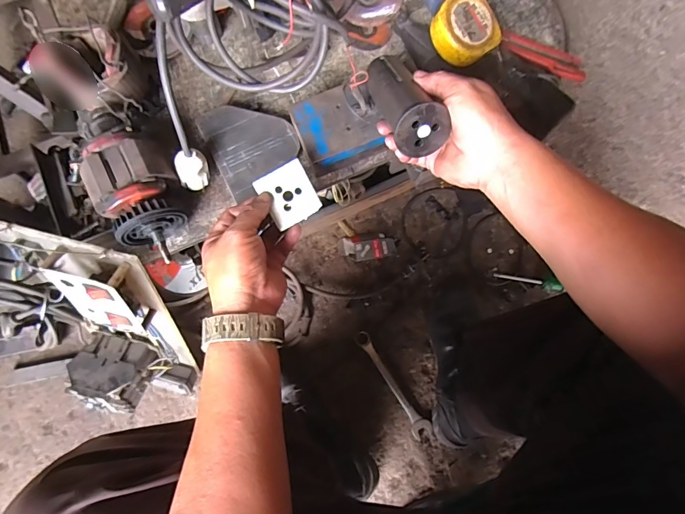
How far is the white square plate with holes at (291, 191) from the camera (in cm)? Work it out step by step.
Edges: (273, 170), (302, 221)
Actual size across the line of sight: about 6.3 cm
Apparent size = sqrt((302 - 273)^2 + (221 - 170)^2) = 59 px
Focal length: about 410 px
Distance = focal length * actual size / apparent size = 410 * 6.3 / 59 = 43.8 cm
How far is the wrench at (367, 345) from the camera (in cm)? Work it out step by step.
Edges: (362, 330), (426, 436)
Actual size across the line of sight: about 23.2 cm
Apparent size = sqrt((426 - 362)^2 + (436 - 330)^2) = 124 px
Distance = focal length * actual size / apparent size = 410 * 23.2 / 124 = 76.7 cm
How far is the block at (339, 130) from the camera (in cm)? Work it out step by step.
Edges: (326, 90), (360, 173)
Actual size across the line of sight: about 11.1 cm
Apparent size = sqrt((360 - 326)^2 + (173 - 90)^2) = 90 px
Distance = focal length * actual size / apparent size = 410 * 11.1 / 90 = 50.6 cm
